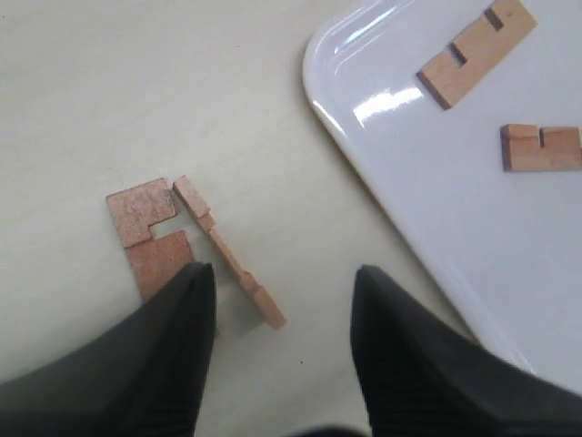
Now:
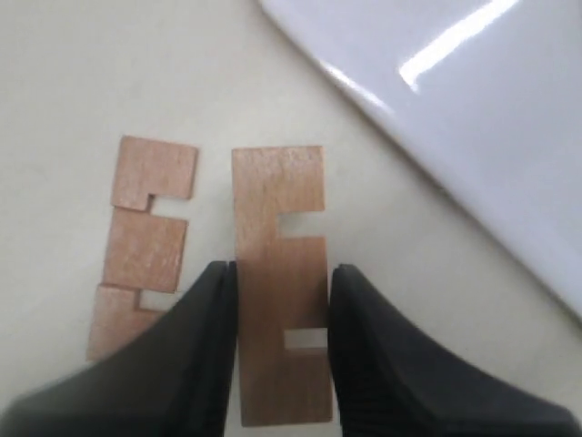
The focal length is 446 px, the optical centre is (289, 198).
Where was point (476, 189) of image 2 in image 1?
[425, 242]
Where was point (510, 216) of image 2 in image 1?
[443, 264]
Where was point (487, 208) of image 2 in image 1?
[431, 256]
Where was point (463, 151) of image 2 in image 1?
[421, 215]
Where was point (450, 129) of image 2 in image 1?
[415, 199]
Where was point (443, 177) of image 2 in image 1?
[407, 231]
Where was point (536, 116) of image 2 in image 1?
[468, 201]
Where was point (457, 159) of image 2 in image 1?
[417, 220]
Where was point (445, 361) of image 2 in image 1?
on the gripper
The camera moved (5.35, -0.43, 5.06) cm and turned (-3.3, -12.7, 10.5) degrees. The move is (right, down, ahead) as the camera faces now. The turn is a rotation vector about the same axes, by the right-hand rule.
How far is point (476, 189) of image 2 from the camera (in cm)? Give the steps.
Same point in image 1: (425, 242)
Lens distortion: small
Corrected for the turn = (425, 242) rotated by (3.3, 12.7, -10.5) degrees = (546, 182)
Parallax in x = 546 − 476 = 70 px
Pixels from centre = 546 − 289 = 257 px
Depth = (focal length × move right − pixels from centre × move ahead) / parallax = (446 × 5.35 − 257 × 5.06) / 70 = (2386.1 − 1300.42) / 70 = 1085.68 / 70 = 15.5 cm
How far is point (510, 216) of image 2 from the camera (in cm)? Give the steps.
Same point in image 1: (443, 264)
Lens distortion: small
Corrected for the turn = (443, 264) rotated by (3.3, 12.7, -10.5) degrees = (572, 202)
Parallax in x = 572 − 510 = 62 px
Pixels from centre = 572 − 289 = 283 px
Depth = (focal length × move right − pixels from centre × move ahead) / parallax = (446 × 5.35 − 283 × 5.06) / 62 = (2386.1 − 1431.98) / 62 = 954.12 / 62 = 15.4 cm
